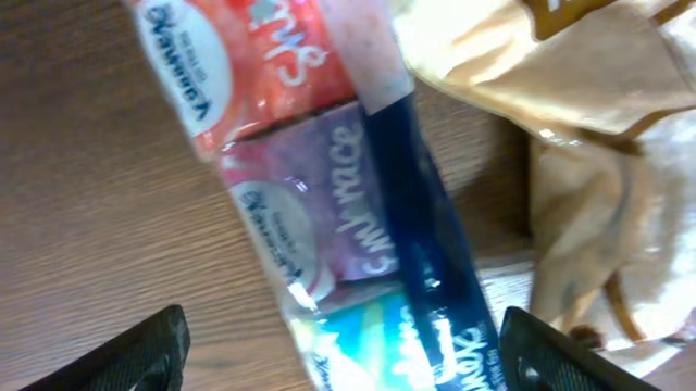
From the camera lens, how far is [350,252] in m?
0.106

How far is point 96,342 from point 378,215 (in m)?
0.167

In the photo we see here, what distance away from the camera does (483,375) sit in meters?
0.113

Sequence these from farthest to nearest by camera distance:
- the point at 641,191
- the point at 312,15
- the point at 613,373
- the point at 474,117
the point at 474,117 > the point at 641,191 > the point at 312,15 > the point at 613,373

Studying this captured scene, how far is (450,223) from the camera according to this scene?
0.113 meters

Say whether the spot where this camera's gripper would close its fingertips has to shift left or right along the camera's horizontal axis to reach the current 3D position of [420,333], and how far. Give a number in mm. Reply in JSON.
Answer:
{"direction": "right", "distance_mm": 24}

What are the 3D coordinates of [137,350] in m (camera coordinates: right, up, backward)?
(-0.043, -0.032, -0.072)

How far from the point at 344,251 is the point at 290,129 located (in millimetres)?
39

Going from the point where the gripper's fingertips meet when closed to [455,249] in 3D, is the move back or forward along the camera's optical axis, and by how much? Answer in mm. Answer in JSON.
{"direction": "forward", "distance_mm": 18}

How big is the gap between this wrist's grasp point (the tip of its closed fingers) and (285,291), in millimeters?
26

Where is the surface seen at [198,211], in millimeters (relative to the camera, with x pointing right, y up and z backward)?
(-68, -8, -165)

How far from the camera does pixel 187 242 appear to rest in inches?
6.59

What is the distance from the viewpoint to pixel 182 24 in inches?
3.74

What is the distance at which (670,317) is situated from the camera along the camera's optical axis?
0.114 metres

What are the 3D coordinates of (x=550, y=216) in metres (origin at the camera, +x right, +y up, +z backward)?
(0.087, -0.009, -0.148)

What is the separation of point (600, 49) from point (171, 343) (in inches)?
6.25

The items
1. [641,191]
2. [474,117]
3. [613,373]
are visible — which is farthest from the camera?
[474,117]

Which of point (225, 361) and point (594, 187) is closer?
point (594, 187)

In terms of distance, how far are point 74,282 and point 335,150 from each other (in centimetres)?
15.6

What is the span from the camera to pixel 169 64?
10.0 centimetres

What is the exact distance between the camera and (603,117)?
11.2cm

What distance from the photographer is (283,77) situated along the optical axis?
98 millimetres

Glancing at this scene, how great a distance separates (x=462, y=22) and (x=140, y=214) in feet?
0.519

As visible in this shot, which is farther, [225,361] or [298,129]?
[225,361]

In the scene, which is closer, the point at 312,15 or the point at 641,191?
the point at 312,15

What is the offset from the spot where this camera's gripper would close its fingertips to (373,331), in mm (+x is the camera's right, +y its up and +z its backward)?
(9, -8, -15)
